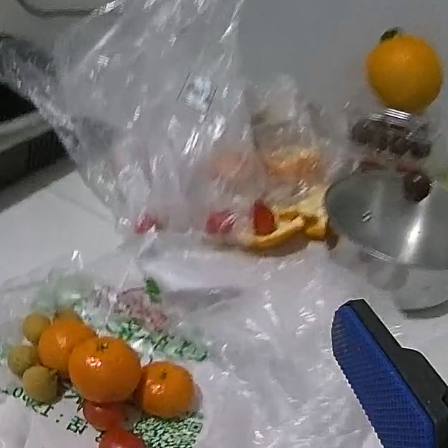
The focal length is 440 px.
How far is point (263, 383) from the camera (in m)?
0.270
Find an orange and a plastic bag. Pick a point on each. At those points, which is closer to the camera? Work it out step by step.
Orange: pixel (105, 369), depth ≈ 23.9 cm
Plastic bag: pixel (140, 92), depth ≈ 41.7 cm
Compare the depths: 23.9 < 41.7
Closer: orange
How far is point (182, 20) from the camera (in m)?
0.394
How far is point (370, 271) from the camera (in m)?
0.320
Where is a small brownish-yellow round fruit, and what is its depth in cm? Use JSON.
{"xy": [22, 356], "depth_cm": 28.0}
